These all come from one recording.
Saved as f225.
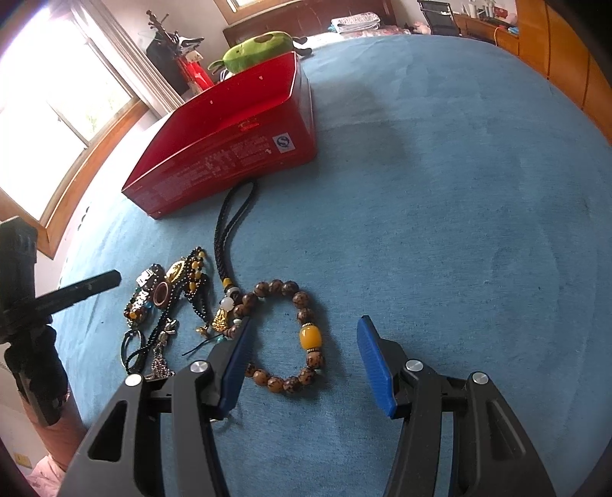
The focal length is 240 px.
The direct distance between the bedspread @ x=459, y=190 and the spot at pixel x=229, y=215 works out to 0.205 m.
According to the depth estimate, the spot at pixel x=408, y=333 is 0.123 m from the camera.
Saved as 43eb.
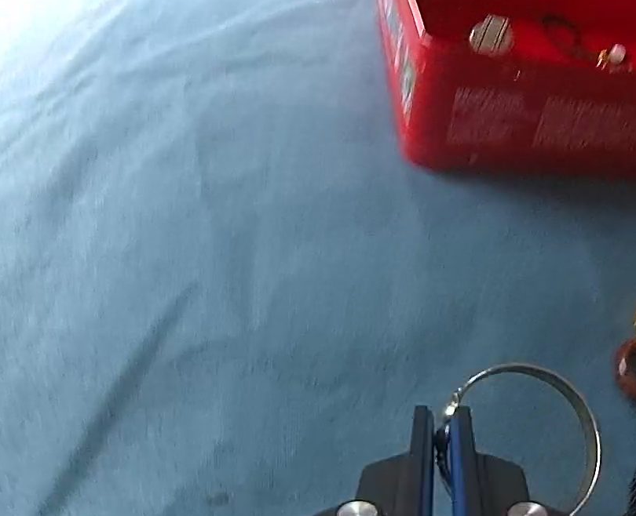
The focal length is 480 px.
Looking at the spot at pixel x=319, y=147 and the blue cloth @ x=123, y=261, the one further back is the spot at pixel x=319, y=147.
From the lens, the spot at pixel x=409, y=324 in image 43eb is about 0.179 m away.
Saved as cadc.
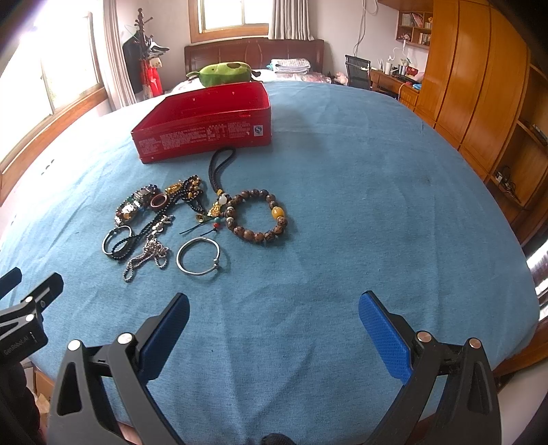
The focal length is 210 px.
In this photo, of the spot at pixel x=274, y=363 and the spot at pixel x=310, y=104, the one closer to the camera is the spot at pixel x=274, y=363.
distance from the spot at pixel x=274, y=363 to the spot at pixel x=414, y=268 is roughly 0.177 m
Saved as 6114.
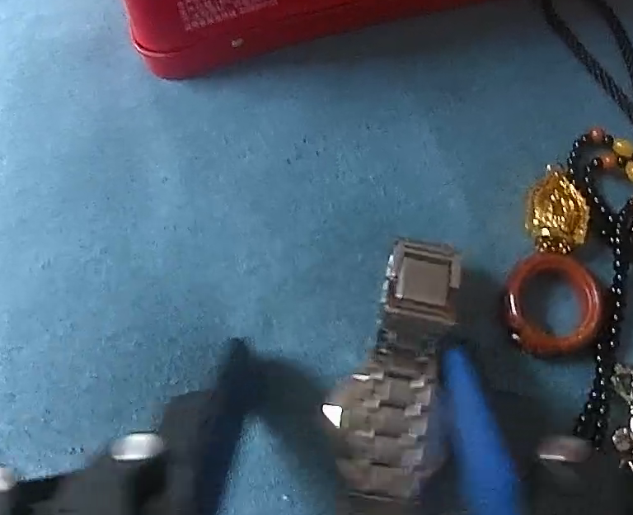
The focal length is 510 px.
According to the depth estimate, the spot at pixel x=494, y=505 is 0.070 m from the camera.
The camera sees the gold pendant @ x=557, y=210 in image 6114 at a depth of 0.129 m.
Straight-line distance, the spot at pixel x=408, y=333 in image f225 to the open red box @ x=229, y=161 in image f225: 0.210 m.
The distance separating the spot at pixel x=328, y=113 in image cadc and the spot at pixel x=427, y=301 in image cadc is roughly 0.456 m.
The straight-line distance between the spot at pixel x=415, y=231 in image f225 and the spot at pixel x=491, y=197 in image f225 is 0.075 m.
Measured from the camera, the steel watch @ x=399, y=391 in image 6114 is 0.106 m away.
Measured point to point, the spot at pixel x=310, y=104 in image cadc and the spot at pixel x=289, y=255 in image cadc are 0.454 m apart.
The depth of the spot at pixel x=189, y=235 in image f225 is 0.227 m.
